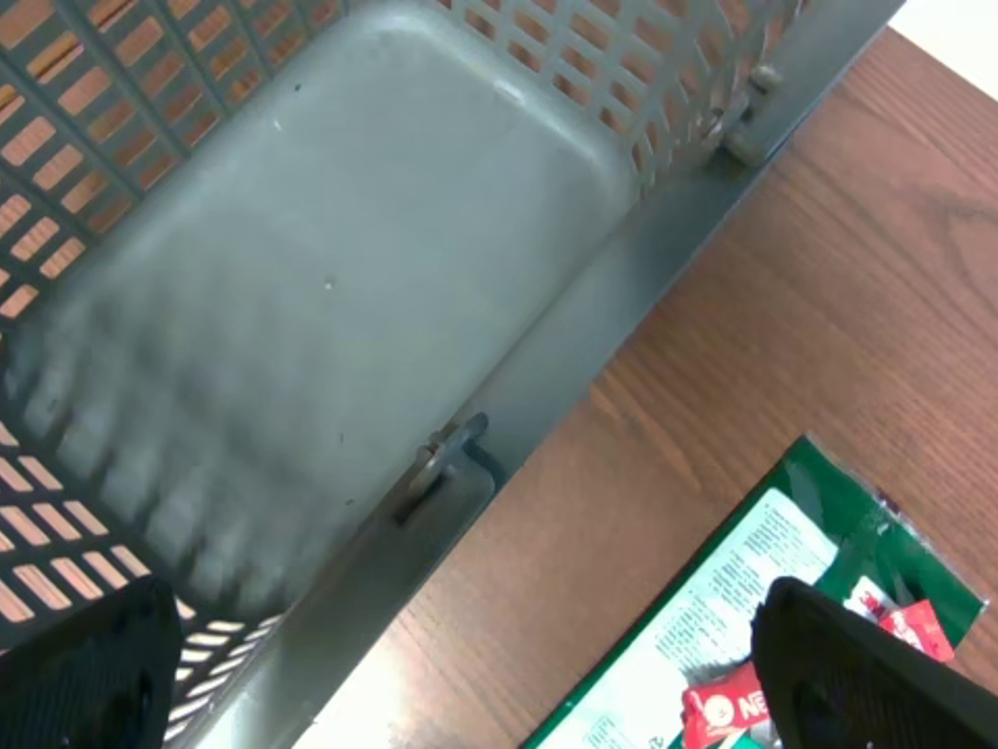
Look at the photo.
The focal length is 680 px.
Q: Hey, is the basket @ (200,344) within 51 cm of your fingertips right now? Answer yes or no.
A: Yes
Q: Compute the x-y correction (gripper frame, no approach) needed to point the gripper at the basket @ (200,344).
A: 16.0 cm to the left; 9.2 cm down
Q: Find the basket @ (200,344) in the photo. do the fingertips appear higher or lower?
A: Lower
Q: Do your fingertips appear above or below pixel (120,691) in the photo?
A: Above
